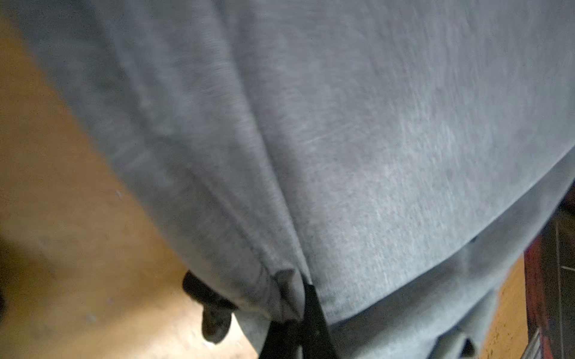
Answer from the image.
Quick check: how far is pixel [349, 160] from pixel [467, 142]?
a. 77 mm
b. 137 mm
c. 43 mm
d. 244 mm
a. 77 mm
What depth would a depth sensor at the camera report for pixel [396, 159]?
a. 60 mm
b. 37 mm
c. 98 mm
c. 98 mm
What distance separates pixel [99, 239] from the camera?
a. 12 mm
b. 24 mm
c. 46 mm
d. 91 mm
d. 91 mm
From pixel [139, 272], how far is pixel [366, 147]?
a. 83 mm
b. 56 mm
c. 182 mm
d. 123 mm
d. 123 mm
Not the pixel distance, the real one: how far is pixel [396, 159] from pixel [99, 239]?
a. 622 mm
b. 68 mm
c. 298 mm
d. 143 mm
d. 143 mm
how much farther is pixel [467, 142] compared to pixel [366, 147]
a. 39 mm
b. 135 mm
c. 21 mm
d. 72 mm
c. 21 mm
